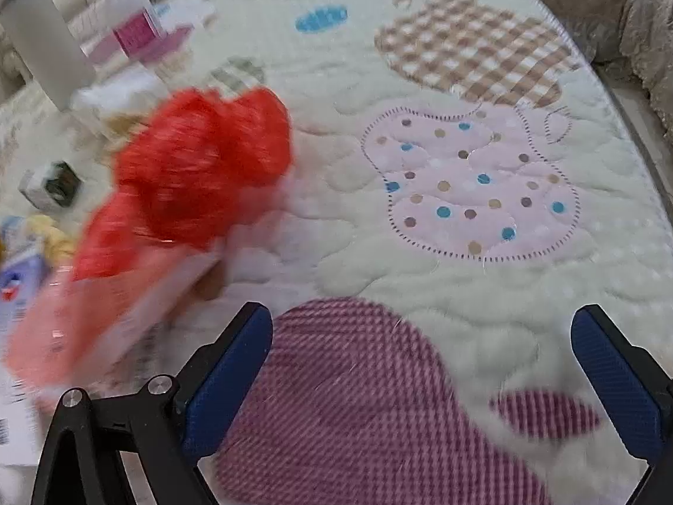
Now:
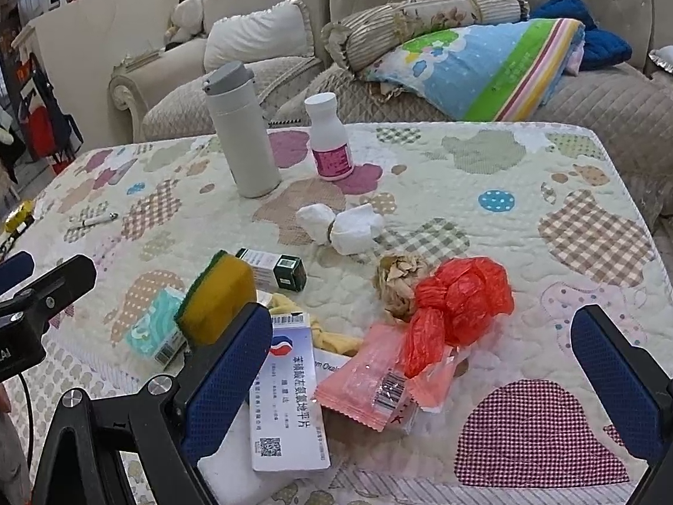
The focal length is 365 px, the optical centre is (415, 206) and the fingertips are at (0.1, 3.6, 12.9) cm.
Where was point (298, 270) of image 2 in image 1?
[64, 178]
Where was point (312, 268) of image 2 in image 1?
[90, 171]
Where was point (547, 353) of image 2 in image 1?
[367, 240]
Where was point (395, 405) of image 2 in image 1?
[63, 357]
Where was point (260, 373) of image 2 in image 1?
out of view
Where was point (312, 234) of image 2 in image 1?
[90, 126]
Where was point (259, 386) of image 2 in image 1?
out of view
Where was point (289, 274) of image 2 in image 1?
[57, 186]
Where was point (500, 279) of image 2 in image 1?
[257, 112]
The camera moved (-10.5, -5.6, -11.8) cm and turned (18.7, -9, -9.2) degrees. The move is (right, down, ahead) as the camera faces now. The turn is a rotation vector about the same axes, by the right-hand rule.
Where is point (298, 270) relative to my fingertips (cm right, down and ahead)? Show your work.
In image 1: (64, 178)
Lens distortion: too large to triangulate
Depth ≈ 31.9 cm
Right of the camera ≈ -10.7 cm
Down from the camera ≈ 5.9 cm
From the fingertips = (right, down, depth) - fingertips = (-10.7, 5.9, 31.9) - (0.1, 3.6, 12.9) = (-10.8, 2.3, 19.0) cm
Would closing now pinch that exact spot? no
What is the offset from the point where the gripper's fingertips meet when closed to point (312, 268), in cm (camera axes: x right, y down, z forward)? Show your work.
In image 1: (90, 171)
Lens distortion: too large to triangulate
Depth ≈ 34.3 cm
Right of the camera ≈ -10.0 cm
Down from the camera ≈ 6.1 cm
From the fingertips = (right, down, depth) - fingertips = (-10.0, 6.1, 34.3) - (0.1, 3.6, 12.9) = (-10.1, 2.5, 21.4) cm
Would closing now pinch that exact spot? no
